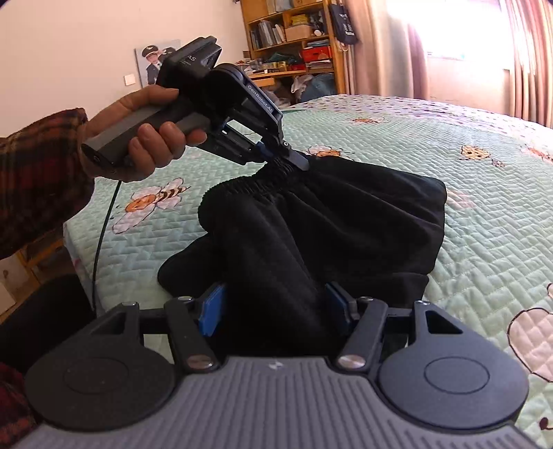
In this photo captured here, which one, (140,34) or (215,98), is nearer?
(215,98)

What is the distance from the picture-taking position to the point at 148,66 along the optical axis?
157.1 cm

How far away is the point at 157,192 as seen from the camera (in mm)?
506

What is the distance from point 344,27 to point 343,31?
0.066m

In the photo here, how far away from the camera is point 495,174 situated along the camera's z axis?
1.311 ft

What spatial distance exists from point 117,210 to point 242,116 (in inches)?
14.60

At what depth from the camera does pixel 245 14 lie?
6.920 feet

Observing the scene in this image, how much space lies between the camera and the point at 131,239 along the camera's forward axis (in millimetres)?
349

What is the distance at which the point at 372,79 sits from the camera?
2.059m

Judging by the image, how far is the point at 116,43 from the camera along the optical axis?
1302 millimetres

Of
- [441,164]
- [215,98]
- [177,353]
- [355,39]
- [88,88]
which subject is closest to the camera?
[177,353]

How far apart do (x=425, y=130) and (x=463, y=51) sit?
228.5 cm

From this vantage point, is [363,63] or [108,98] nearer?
[108,98]

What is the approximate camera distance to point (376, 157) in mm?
527

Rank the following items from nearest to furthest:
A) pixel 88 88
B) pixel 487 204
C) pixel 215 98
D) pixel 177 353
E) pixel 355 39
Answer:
1. pixel 177 353
2. pixel 215 98
3. pixel 487 204
4. pixel 88 88
5. pixel 355 39

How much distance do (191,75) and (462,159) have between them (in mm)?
595

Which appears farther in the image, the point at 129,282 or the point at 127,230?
the point at 127,230

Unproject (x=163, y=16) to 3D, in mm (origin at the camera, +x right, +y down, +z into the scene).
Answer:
(-969, -1778, 1493)

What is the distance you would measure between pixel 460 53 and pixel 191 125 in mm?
3009

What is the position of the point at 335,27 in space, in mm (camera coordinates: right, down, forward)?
(533, -1808, 1813)

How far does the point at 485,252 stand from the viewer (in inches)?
8.98

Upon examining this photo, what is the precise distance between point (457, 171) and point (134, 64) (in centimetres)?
214.6

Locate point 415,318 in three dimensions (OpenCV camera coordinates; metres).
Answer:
(0.046, 0.031, 0.072)
